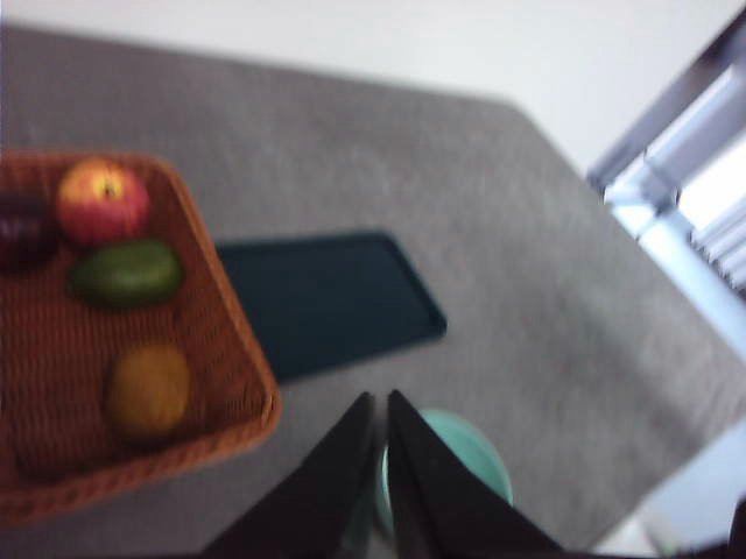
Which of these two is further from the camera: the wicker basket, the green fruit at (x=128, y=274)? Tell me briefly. The green fruit, I'd say.
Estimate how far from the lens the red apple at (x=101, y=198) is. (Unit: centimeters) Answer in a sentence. The depth is 41.5 cm.
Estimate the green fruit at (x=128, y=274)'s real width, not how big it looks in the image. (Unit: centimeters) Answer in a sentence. It's about 5.0 cm across.
